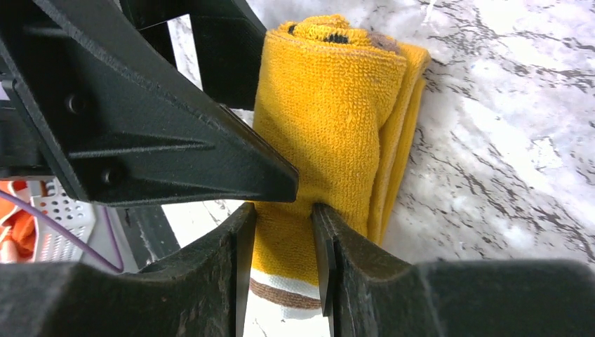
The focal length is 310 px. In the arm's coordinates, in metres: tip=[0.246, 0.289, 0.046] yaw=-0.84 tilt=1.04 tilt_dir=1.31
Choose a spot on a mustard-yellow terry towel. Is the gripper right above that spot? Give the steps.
Mustard-yellow terry towel: pixel (342, 84)
Spot straight below the gripper: (285, 208)
Offset right in the picture ≈ 0.042 m
Offset up in the picture ≈ 0.052 m
Picture right, in the arm's axes = (cos(yaw), sin(yaw)) = (cos(-0.84), sin(-0.84)) = (0.667, -0.745)
Picture up, in the arm's axes = (-sin(yaw), cos(yaw)) = (0.745, 0.667)
Move = offset right × picture right + offset up × picture up = 0.042 × (0.667, -0.745) + 0.052 × (0.745, 0.667) = (0.067, 0.003) m
New position = tip + move = (0.246, 0.289) + (0.067, 0.003) = (0.313, 0.292) m
Distance to move = √(0.067² + 0.003²) = 0.067 m
Lined up (within 0.02 m)? 0.067 ≥ 0.02, so no
